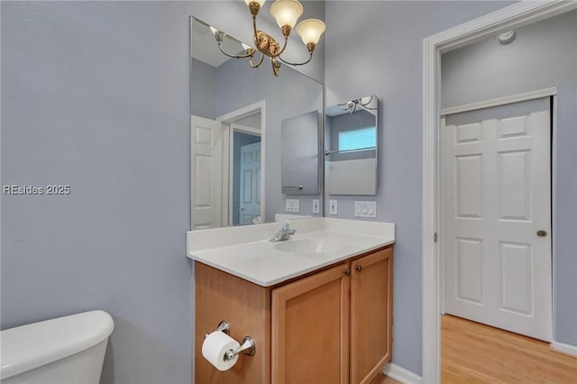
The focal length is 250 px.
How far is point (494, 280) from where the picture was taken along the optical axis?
7.39 ft

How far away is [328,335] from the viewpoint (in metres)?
1.14

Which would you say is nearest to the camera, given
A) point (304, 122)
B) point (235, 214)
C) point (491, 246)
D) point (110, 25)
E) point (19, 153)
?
point (19, 153)

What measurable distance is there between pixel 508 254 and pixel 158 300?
2.68m

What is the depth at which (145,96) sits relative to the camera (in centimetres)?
112

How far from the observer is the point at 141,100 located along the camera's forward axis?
111cm

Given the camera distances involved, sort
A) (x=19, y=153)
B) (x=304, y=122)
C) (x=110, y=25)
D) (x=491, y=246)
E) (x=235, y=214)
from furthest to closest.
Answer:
(x=491, y=246) > (x=304, y=122) > (x=235, y=214) > (x=110, y=25) > (x=19, y=153)

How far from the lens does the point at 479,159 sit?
7.61 feet

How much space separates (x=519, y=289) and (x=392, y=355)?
1.37m

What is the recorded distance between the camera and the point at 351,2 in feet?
6.22

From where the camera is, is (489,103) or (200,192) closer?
(200,192)

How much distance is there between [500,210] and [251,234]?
219cm

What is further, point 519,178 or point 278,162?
point 519,178

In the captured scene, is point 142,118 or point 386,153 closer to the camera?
point 142,118

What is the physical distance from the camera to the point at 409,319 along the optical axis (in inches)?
62.6

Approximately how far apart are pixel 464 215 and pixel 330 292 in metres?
1.96

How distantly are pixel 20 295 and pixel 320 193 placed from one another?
166 cm

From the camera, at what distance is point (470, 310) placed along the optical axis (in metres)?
2.38

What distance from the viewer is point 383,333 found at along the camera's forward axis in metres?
1.56

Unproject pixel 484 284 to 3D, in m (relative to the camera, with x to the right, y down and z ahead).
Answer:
(1.77, 0.84, 2.30)

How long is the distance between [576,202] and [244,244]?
2.38 meters

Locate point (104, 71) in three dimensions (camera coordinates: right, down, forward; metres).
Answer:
(-0.74, -0.48, 1.01)

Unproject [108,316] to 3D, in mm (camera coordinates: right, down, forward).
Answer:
(-665, 462, 941)
